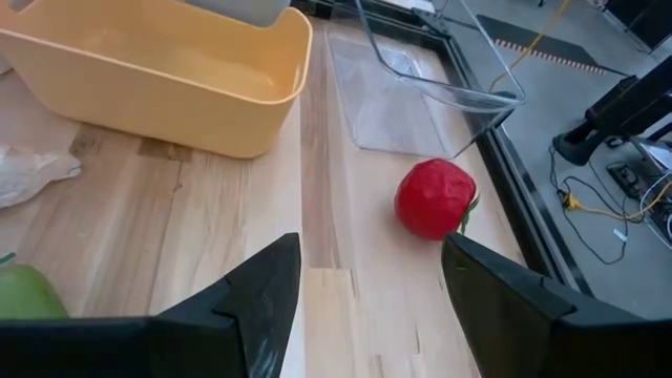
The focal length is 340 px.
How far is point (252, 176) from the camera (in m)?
0.289
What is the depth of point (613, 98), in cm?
217.7
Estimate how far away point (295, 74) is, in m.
0.307
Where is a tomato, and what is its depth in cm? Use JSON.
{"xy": [436, 197], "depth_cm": 27.1}
